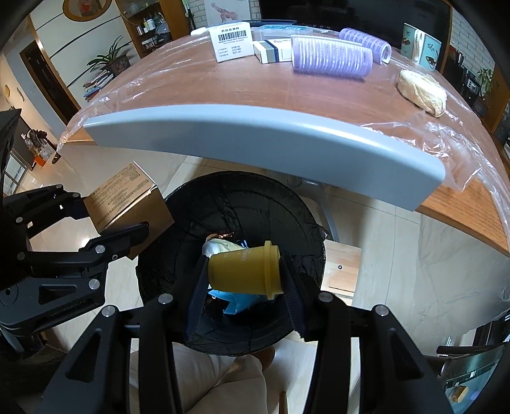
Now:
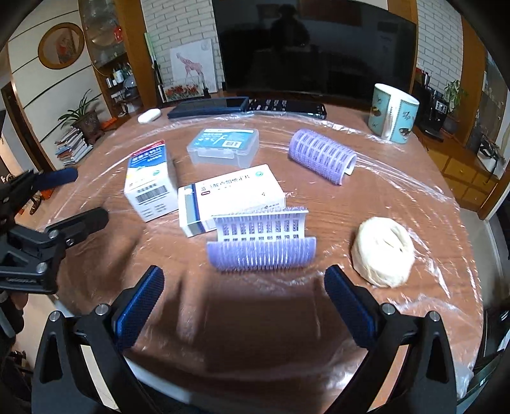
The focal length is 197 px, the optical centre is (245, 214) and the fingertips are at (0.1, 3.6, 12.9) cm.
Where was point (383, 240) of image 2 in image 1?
[421, 78]
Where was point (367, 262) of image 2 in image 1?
[412, 82]
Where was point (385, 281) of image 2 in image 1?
[429, 99]
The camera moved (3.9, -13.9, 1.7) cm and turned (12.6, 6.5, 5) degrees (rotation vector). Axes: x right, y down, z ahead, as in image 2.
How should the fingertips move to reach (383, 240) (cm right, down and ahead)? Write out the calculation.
Match in image 1: (421, 78)
Lens distortion: too large to triangulate
Depth by eye ≈ 12.0 cm
Right of the camera ≈ 10.4 cm
Down from the camera ≈ 2.0 cm
Offset = (right, down, depth) - fingertips = (10.4, 2.0, 12.0) - (0.1, 3.6, 12.9) = (10.3, -1.6, -0.9) cm
Is that point where the fingertips would close? no
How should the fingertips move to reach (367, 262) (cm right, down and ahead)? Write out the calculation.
Match in image 1: (412, 82)
Lens distortion: too large to triangulate
Depth by eye ≈ 11.7 cm
Right of the camera ≈ 8.7 cm
Down from the camera ≈ 3.5 cm
Offset = (right, down, depth) - fingertips = (8.7, 3.5, 11.7) - (0.1, 3.6, 12.9) = (8.6, -0.1, -1.2) cm
Is that point where the fingertips would close? no
